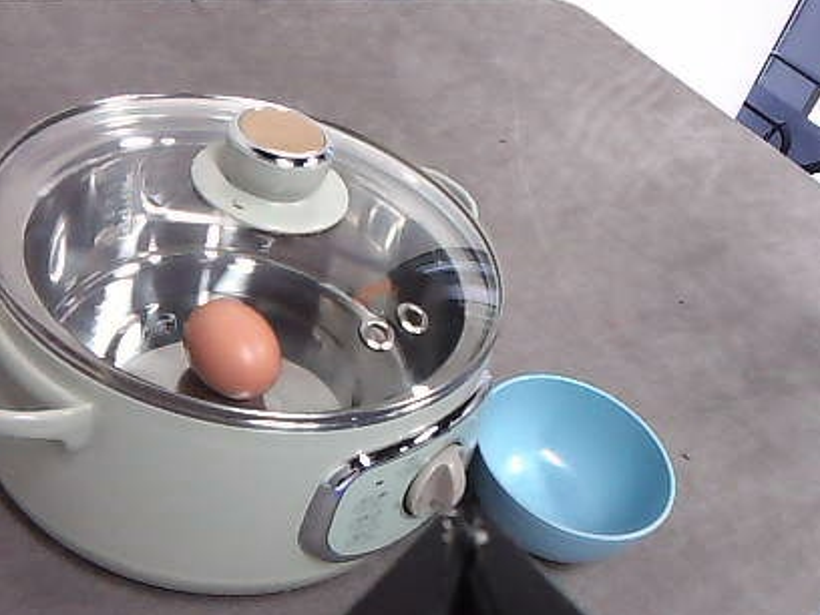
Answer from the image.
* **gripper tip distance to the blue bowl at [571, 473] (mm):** 425
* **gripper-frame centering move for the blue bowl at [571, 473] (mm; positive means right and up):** 65, -189
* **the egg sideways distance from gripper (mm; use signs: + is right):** -114
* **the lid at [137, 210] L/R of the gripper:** left
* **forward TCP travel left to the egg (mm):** 307
